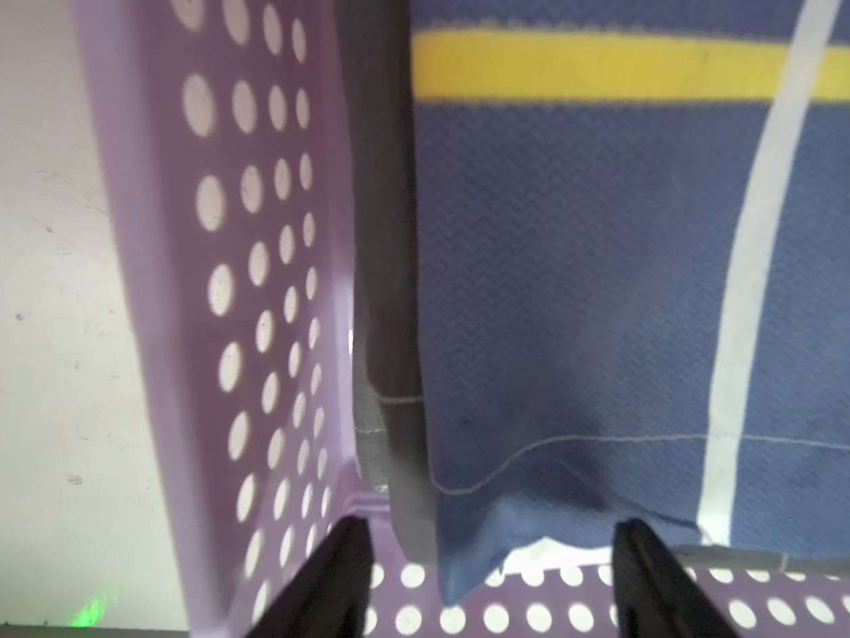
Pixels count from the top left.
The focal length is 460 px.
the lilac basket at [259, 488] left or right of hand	left
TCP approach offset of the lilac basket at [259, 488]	10 mm
